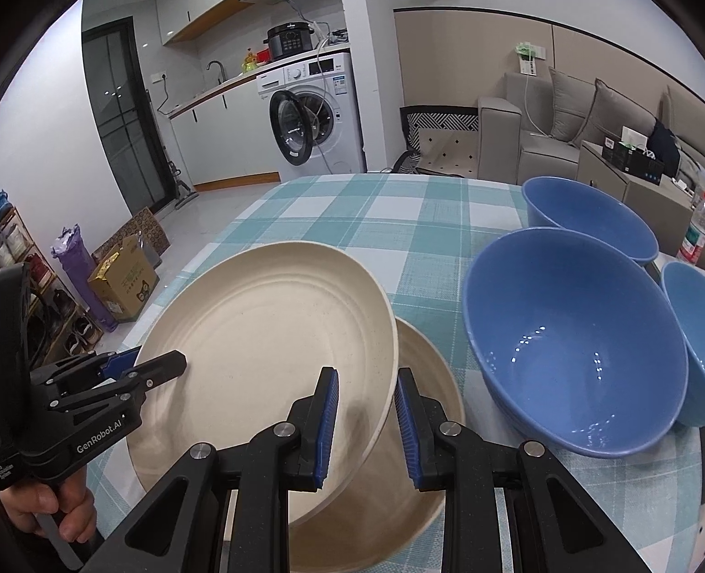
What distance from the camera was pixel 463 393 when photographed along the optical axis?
0.607 feet

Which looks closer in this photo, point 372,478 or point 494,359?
point 372,478

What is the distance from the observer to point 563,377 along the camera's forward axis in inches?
6.34

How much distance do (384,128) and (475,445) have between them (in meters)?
1.66

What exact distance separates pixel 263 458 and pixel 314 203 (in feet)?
1.48

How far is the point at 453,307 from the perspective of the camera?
0.816ft

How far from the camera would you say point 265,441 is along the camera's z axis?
68mm

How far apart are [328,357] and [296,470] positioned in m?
0.10

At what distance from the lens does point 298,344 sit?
17.0cm

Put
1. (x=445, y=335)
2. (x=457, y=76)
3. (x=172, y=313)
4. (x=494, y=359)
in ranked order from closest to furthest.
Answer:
1. (x=494, y=359)
2. (x=172, y=313)
3. (x=445, y=335)
4. (x=457, y=76)

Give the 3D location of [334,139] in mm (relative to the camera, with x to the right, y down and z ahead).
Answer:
(-110, -864, 1487)

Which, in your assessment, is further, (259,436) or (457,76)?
(457,76)

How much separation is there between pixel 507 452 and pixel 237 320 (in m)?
0.19

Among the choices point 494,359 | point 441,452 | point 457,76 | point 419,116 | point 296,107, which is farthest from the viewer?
point 419,116

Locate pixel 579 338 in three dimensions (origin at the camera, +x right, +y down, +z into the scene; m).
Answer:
(0.183, 0.038, 0.168)

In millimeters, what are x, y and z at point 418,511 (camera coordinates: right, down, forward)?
(35, 121, 112)

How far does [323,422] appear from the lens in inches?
3.18

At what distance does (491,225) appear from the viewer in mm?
345

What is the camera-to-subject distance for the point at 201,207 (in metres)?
1.99

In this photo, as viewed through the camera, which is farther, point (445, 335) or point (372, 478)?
point (445, 335)

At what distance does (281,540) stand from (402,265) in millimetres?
288

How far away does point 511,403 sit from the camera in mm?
96

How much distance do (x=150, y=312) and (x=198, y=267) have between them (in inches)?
4.00
